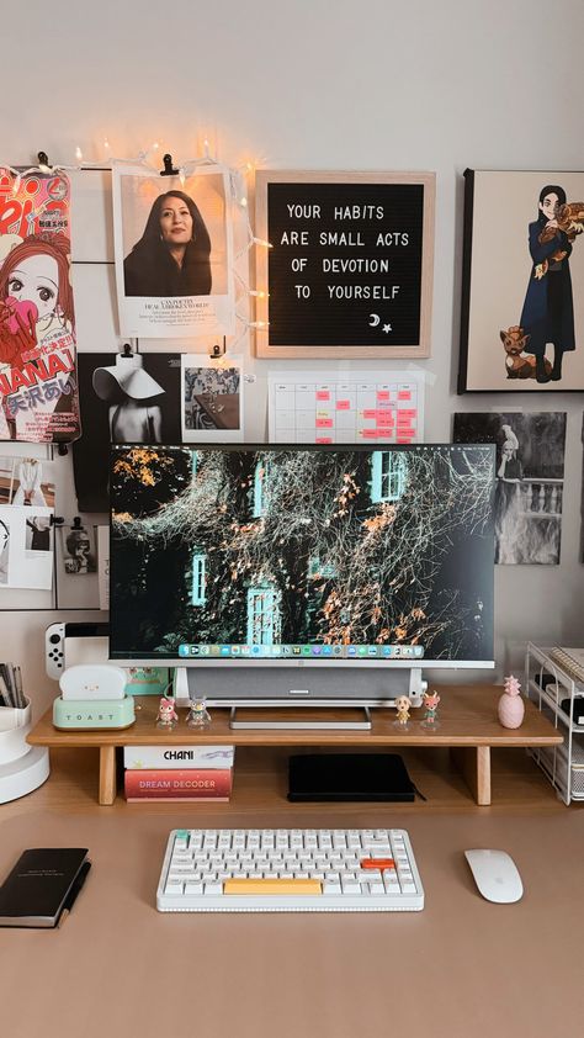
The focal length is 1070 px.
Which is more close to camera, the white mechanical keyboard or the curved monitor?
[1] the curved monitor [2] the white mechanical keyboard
[2]
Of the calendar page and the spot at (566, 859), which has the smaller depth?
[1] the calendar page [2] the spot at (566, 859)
[2]
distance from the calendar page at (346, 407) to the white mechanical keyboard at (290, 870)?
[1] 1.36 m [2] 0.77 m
[2]
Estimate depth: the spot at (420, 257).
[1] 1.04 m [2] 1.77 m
[2]
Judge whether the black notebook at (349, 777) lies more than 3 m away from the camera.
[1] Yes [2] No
[2]
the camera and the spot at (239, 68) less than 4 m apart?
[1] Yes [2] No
[1]
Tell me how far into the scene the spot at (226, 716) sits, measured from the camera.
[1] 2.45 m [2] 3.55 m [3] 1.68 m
[3]
